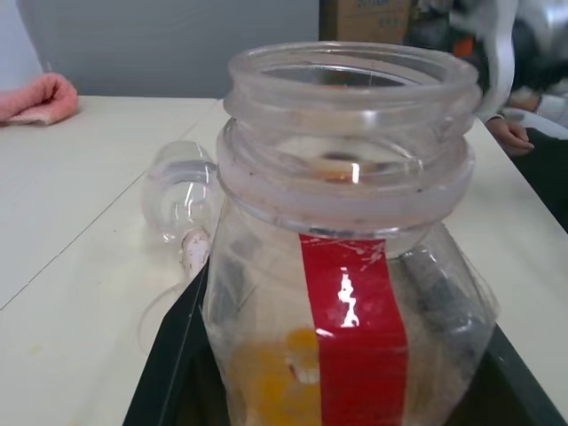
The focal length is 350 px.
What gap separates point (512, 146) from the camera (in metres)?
0.86

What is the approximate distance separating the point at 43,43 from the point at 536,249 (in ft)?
2.67

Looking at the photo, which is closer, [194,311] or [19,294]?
[194,311]

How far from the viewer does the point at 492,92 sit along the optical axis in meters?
0.19

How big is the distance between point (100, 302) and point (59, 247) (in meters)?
0.08

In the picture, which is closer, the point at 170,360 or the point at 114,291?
the point at 170,360

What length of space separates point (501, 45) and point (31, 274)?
0.34m

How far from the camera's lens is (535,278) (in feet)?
0.78

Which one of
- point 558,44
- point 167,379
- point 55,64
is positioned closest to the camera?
point 167,379

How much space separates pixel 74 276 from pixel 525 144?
0.99 m

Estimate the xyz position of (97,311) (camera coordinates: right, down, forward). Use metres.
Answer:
(-0.121, 0.061, 0.224)

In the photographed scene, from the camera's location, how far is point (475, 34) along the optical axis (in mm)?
196

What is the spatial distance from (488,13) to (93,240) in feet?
1.03

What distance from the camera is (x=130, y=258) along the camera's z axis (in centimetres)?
26.3

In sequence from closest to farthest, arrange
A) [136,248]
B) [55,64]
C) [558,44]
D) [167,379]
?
1. [167,379]
2. [558,44]
3. [136,248]
4. [55,64]

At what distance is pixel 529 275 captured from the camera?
239 millimetres

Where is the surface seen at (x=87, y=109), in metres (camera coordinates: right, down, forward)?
(-0.329, -0.180, 0.575)

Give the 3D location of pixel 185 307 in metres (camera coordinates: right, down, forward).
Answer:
(-0.020, 0.018, 0.070)

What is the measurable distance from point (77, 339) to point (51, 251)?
0.10 metres

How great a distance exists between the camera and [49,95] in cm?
52.9

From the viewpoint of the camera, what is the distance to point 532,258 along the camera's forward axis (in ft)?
0.83

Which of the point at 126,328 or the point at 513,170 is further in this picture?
the point at 513,170

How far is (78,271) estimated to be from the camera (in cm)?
25.5
